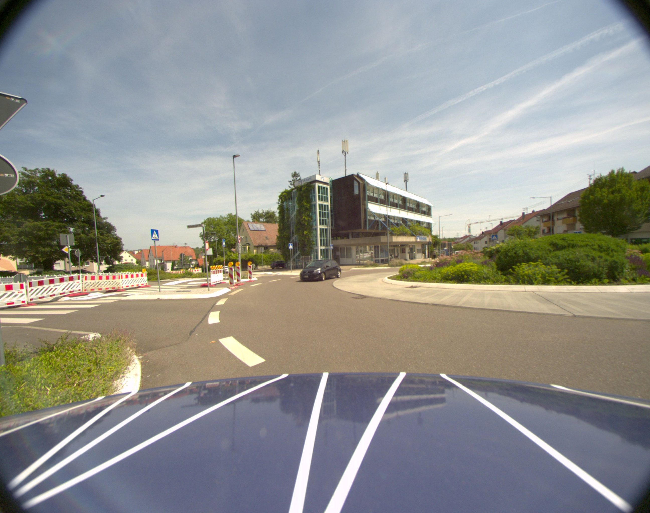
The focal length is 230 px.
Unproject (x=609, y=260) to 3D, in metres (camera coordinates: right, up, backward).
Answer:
(9.39, -0.04, -7.57)

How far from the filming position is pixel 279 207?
38212 millimetres

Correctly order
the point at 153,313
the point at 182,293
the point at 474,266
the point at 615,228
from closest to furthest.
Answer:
the point at 153,313 → the point at 474,266 → the point at 182,293 → the point at 615,228

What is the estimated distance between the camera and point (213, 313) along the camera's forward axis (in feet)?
24.3

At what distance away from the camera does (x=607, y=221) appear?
79.9 feet

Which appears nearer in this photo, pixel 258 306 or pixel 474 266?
pixel 258 306

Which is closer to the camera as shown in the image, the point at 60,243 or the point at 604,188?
the point at 604,188

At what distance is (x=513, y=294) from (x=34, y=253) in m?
41.1

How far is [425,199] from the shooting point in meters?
53.0

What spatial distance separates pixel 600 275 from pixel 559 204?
2349 inches

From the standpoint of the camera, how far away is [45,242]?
25.0m

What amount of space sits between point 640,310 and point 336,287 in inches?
372

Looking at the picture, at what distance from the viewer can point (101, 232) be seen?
29.2 meters

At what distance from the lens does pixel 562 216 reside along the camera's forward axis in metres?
45.7

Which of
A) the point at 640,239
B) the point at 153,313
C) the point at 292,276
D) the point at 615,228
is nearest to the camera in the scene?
the point at 153,313

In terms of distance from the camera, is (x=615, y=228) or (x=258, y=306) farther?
(x=615, y=228)

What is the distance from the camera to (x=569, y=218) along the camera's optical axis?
42735 mm

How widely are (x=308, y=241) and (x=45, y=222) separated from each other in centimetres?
3063

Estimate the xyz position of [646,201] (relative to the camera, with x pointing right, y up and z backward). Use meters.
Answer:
(32.64, 5.82, -23.23)

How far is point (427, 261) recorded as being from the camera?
3452cm

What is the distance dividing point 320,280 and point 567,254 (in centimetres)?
1153

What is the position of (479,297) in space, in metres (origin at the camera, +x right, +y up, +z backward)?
(4.96, -1.25, -7.39)

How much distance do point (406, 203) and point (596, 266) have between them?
3917 cm
